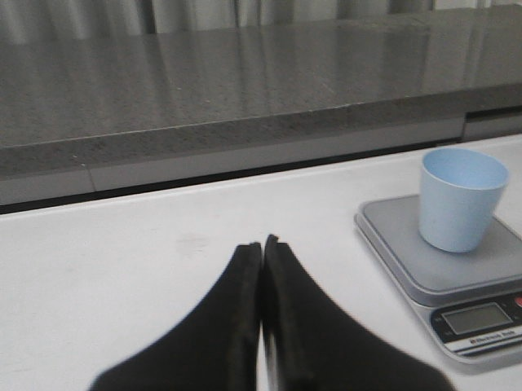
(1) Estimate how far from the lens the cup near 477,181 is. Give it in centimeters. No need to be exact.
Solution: 40cm
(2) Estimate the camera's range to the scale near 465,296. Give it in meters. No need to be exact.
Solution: 0.36m
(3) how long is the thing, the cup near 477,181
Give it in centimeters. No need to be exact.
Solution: 10cm
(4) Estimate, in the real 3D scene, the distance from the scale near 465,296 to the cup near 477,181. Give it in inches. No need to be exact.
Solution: 4in
